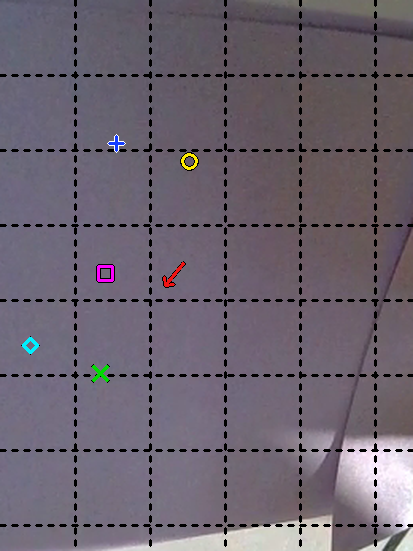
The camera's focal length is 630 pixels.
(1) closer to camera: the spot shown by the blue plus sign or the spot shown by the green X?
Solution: the spot shown by the blue plus sign
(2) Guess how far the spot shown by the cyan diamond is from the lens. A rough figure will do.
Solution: around 0.08 m
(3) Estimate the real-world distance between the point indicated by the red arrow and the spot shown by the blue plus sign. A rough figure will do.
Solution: around 0.02 m
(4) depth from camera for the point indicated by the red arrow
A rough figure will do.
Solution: around 0.08 m
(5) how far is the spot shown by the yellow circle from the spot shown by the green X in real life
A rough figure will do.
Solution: around 0.04 m
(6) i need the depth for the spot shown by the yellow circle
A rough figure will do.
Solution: around 0.07 m
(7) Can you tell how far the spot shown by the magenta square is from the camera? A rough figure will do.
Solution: around 0.08 m
